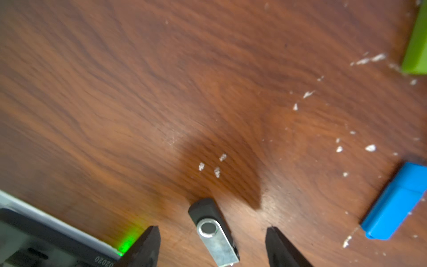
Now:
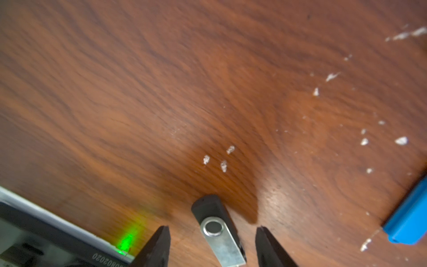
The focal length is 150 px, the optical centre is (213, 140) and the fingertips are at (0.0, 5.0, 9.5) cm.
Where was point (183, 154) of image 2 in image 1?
[180, 162]
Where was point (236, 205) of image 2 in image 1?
[229, 207]
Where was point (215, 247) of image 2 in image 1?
[211, 246]
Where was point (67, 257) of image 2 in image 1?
[71, 260]
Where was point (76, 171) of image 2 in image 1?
[81, 178]
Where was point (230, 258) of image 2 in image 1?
[224, 257]
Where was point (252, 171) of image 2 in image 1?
[243, 176]
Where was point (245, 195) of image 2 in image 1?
[236, 198]
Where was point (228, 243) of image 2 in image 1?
[222, 242]
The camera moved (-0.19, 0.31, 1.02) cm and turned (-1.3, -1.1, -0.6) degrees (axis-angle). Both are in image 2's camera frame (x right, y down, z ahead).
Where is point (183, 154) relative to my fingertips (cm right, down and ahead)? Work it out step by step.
In image 1: (180, 162)
Lens distortion: small
Corrected for the turn = (180, 162) rotated by (1.3, 1.1, 0.6) degrees = (183, 158)
Parallax in y = 158 − 154 = 4 px, too small to triangulate
Depth ≈ 8.6 cm
Right of the camera = (x − centre x) × depth ÷ focal length = (183 − 213) × 8.6 ÷ 150 = -1.7 cm
Down from the camera = (y − centre y) × depth ÷ focal length = (154 − 140) × 8.6 ÷ 150 = 0.8 cm
Offset = (right, down, depth) − fingertips = (-1.7, 0.8, 8.6) − (0.0, 5.0, 9.5) = (-1.7, -4.2, -0.9) cm
Would the fingertips close on that exact spot? no
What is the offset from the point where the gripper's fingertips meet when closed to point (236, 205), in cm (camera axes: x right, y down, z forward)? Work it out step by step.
In image 1: (229, 207)
Lens distortion: small
Corrected for the turn = (229, 207) rotated by (1.3, 1.1, 0.6) degrees = (231, 203)
Parallax in x = 231 − 236 = -5 px, too small to triangulate
Depth ≈ 9.6 cm
Right of the camera ≈ 1.5 cm
Down from the camera ≈ 3.8 cm
Offset = (right, down, depth) − fingertips = (1.5, 3.8, 9.6) − (0.0, 5.0, 9.5) = (1.5, -1.2, 0.1) cm
Would the fingertips close on that exact spot? maybe
